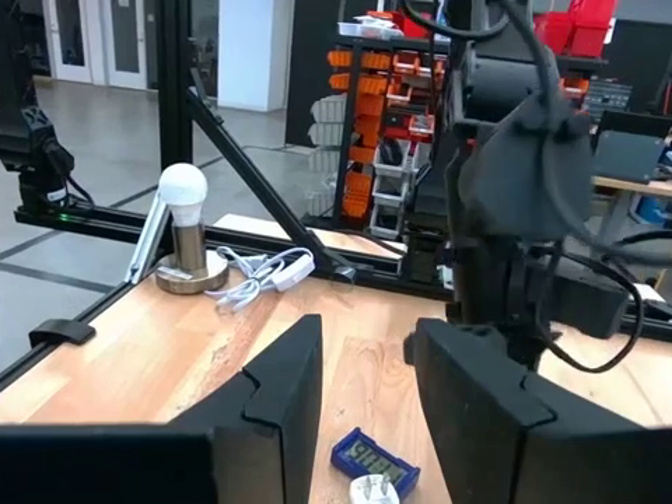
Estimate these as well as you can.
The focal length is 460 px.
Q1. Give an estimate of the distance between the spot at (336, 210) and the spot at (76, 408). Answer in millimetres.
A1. Best guess: 2493 millimetres.

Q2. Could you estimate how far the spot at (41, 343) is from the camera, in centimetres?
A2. Its depth is about 45.2 centimetres.

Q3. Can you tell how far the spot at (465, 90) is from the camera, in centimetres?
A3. That's 30.6 centimetres.

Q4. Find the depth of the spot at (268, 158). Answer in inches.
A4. 172.0 inches.

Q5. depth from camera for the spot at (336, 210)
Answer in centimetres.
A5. Somewhere near 282.9 centimetres.

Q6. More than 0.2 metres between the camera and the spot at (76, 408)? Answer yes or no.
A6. yes

